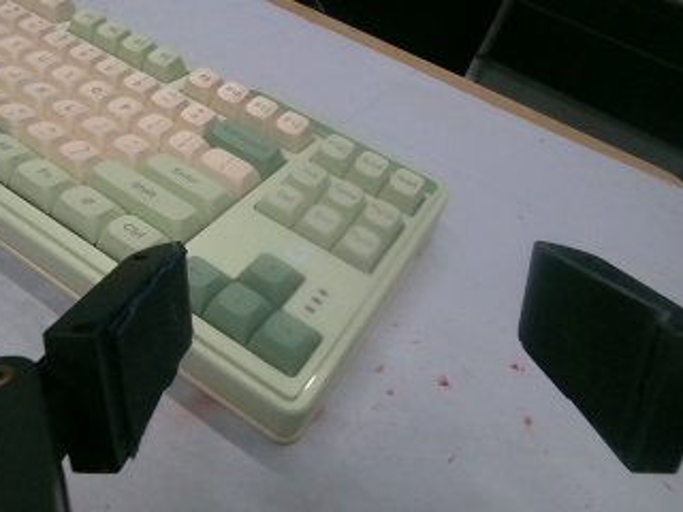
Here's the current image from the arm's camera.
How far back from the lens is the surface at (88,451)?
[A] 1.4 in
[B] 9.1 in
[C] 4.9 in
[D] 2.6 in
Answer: [D]
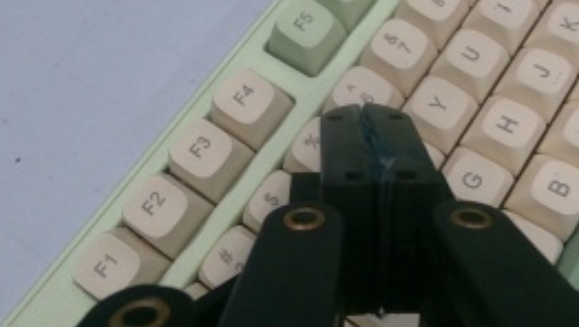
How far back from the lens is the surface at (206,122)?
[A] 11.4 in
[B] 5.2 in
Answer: [B]
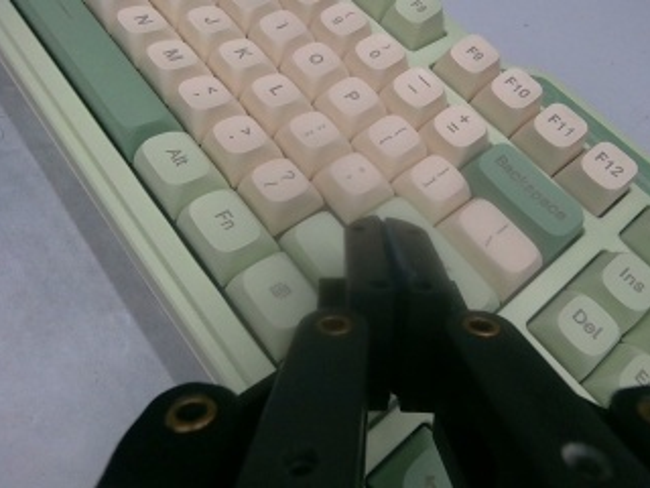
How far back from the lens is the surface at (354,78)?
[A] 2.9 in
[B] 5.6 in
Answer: [B]
